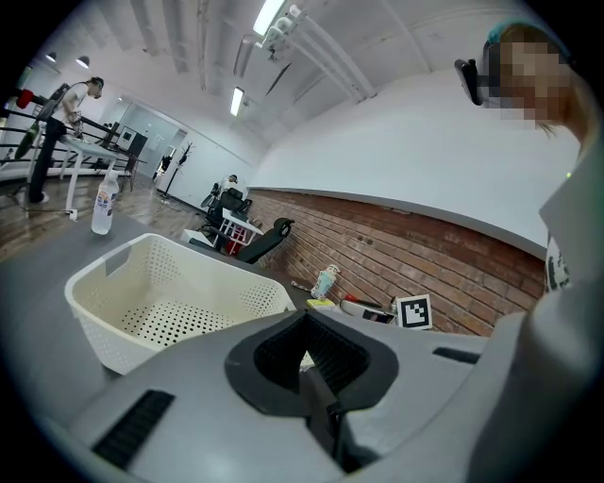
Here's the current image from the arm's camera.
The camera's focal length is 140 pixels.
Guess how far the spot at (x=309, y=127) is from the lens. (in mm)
2183 mm
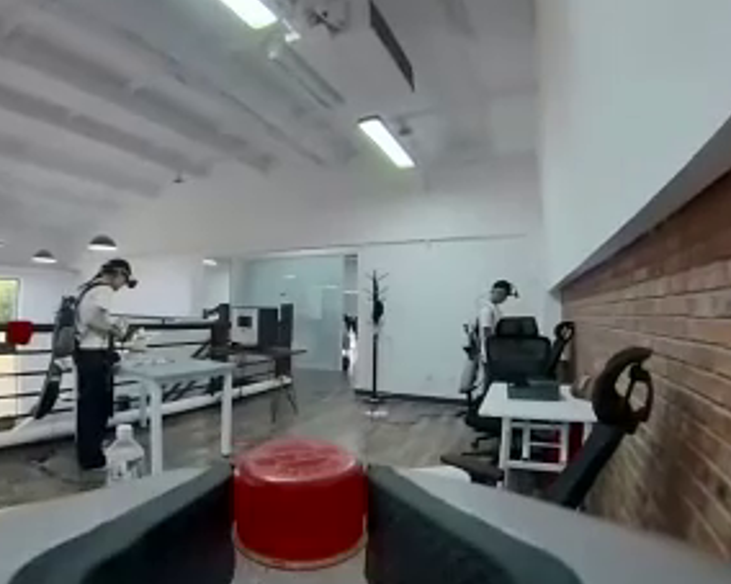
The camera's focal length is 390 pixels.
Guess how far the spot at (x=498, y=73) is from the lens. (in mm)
3024 mm
